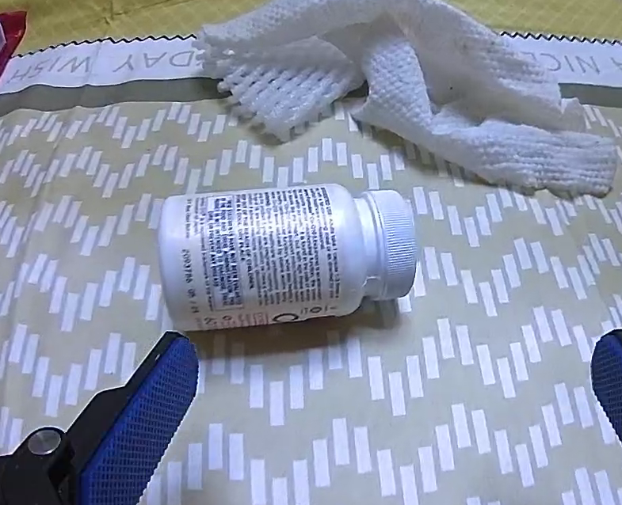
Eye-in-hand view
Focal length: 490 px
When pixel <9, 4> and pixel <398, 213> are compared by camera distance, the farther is pixel <9, 4>.
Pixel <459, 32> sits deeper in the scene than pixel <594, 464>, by three inches.
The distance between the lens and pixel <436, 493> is six inches.
